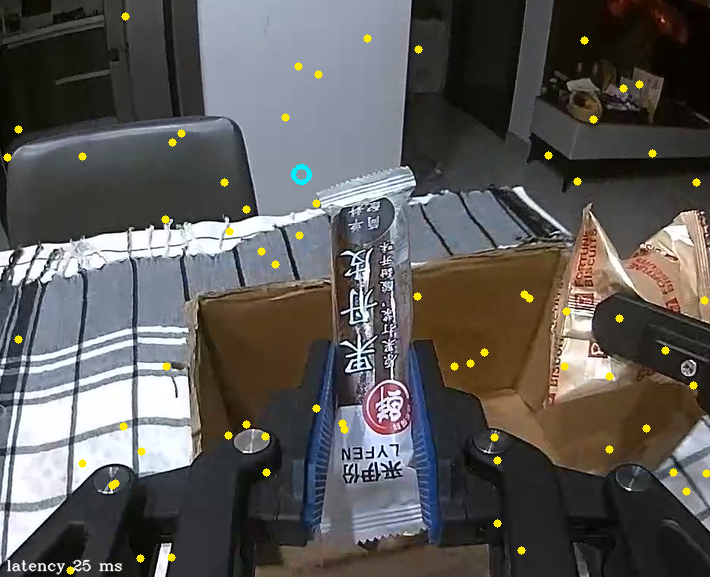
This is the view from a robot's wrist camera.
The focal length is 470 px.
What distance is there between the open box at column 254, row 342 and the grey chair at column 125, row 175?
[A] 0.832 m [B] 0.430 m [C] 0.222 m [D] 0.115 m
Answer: [B] 0.430 m
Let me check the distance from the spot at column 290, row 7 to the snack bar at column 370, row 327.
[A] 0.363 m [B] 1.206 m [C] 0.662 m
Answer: [B] 1.206 m
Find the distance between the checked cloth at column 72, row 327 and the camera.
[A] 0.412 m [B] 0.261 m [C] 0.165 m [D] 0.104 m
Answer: [A] 0.412 m
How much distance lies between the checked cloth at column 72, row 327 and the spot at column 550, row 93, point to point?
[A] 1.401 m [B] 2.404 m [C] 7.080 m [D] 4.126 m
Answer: [B] 2.404 m
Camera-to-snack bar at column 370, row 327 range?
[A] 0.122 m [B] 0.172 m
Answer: [A] 0.122 m
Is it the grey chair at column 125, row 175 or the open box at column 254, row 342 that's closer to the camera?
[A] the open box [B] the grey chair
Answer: [A] the open box
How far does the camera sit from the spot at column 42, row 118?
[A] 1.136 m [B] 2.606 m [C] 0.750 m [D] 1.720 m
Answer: [B] 2.606 m
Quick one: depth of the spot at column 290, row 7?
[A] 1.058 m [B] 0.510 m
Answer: [A] 1.058 m
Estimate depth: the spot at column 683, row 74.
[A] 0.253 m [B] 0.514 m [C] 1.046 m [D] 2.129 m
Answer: [D] 2.129 m
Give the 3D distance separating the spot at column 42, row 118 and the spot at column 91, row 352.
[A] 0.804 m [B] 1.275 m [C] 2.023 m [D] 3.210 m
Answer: [D] 3.210 m
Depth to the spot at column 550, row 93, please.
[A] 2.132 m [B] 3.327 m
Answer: [A] 2.132 m
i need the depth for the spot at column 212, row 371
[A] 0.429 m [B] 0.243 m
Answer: [B] 0.243 m
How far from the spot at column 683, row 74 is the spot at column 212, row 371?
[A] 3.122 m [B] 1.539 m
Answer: [A] 3.122 m
